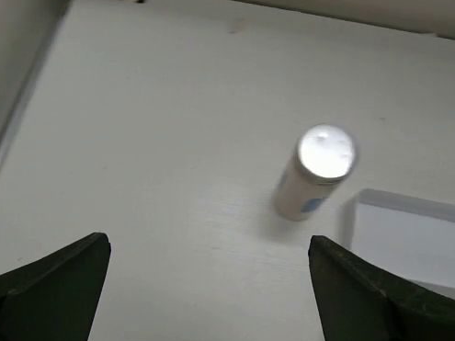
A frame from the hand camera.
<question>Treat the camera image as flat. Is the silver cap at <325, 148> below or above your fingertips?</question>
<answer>above</answer>
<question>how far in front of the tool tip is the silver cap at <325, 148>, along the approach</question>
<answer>169 mm</answer>
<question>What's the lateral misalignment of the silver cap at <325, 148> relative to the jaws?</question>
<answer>102 mm right</answer>
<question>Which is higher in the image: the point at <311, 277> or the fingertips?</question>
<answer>the fingertips</answer>
